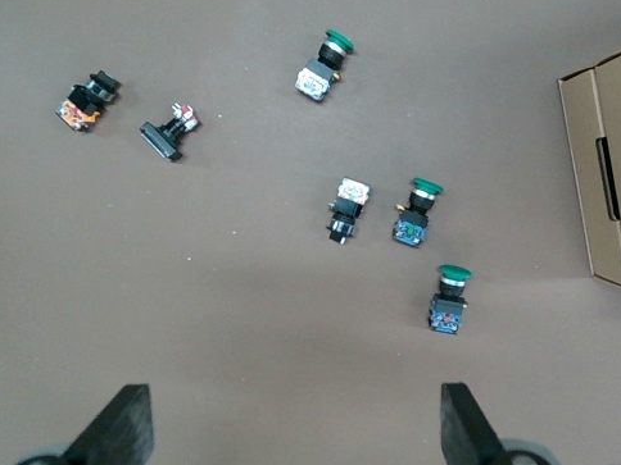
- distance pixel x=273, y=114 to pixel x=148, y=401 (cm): 48.7
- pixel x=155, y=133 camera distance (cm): 58.9
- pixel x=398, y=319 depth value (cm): 61.4
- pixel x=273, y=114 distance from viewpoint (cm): 60.3
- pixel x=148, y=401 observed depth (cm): 15.7
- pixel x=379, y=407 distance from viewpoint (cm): 62.7
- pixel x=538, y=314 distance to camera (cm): 59.6
